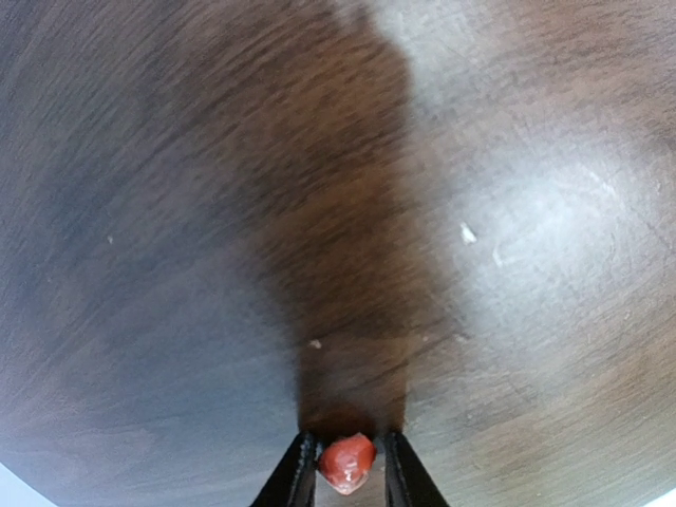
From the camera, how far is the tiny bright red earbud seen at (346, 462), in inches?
3.3 inches
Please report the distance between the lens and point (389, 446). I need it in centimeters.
8.6 centimeters
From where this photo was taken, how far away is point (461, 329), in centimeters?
7.2 centimeters
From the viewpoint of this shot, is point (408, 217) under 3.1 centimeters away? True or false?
false
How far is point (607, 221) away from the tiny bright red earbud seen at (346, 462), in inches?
3.3 inches
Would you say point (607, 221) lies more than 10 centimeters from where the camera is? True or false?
false
